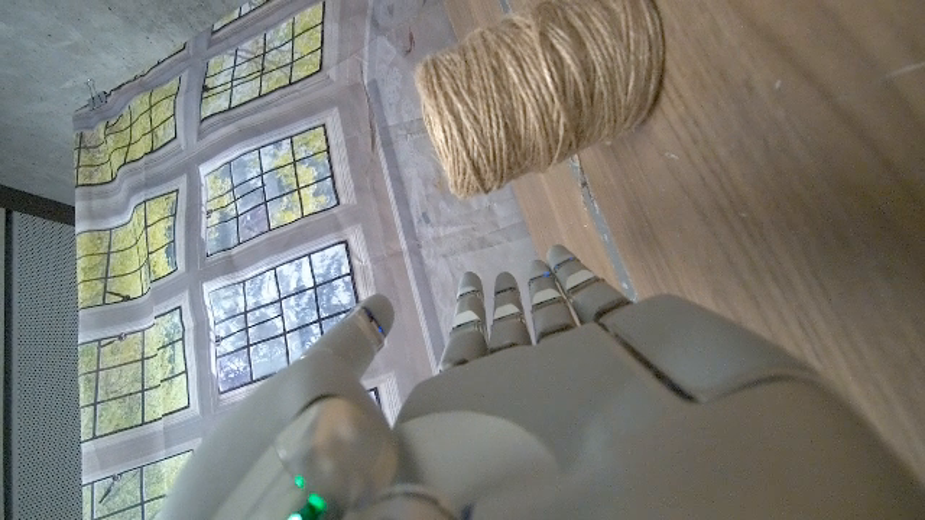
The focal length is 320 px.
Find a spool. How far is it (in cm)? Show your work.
Location: (547, 87)
Edge pixels: (430, 135), (663, 30)
Size in pixels = √((663 - 430)² + (135 - 30)²) = 256 px
Actual size ≈ 10.8 cm
Distance = focal length · actual size / size in pixels = 320 · 10.8 / 256 = 13.5 cm
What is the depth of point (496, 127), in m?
0.141
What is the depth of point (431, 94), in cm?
14.2
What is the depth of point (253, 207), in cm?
59.8
